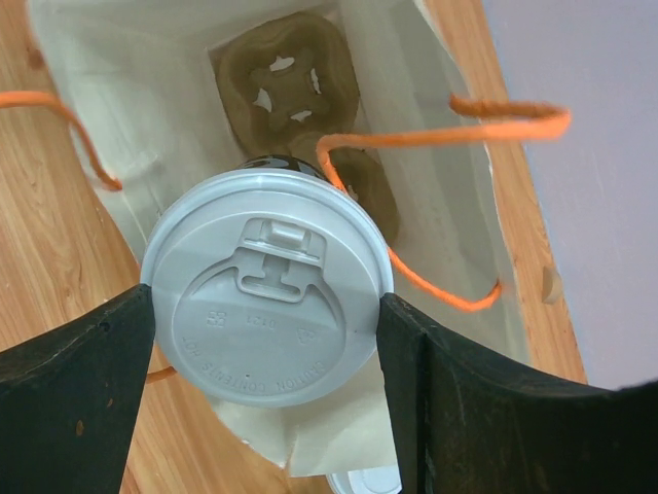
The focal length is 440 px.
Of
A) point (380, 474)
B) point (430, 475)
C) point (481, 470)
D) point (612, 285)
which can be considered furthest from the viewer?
point (612, 285)

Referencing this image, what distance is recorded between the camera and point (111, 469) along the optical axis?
0.106 m

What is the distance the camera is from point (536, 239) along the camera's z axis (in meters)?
0.684

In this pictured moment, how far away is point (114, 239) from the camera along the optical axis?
34.9 centimetres

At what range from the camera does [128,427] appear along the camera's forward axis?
0.388 feet

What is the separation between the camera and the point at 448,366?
0.281 feet

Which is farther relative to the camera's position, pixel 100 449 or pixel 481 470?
pixel 100 449

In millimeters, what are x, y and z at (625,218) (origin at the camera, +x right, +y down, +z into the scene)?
(385, -37, 616)

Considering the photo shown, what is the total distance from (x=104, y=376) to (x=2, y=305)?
0.273 meters

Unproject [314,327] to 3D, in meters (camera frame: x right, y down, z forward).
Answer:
(-0.005, 0.026, 0.143)

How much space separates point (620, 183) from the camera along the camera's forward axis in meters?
0.605

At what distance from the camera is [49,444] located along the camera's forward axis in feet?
0.254

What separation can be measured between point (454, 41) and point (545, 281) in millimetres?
368

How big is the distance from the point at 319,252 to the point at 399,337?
34 millimetres

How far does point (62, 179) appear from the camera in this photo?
329 mm

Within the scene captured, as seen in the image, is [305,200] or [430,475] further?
[305,200]

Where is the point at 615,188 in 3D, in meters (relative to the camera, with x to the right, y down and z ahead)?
(0.370, -0.076, 0.611)

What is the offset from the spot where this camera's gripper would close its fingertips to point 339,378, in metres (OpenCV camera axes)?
(0.025, 0.028, 0.005)

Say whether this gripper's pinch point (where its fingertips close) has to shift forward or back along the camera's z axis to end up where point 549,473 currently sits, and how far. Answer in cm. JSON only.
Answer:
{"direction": "back", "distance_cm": 8.9}

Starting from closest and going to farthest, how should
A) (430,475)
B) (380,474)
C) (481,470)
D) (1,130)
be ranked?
(481,470), (430,475), (1,130), (380,474)

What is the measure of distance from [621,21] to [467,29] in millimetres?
174

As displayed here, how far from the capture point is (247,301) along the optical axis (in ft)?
0.455

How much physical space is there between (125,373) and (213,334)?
33 millimetres

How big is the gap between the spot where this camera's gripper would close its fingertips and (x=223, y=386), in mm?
36

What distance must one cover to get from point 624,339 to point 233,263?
2.328 ft

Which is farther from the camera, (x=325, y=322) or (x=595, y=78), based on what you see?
(x=595, y=78)

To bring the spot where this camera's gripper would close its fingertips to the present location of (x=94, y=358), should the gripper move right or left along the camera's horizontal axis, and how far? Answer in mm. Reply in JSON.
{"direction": "left", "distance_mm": 32}
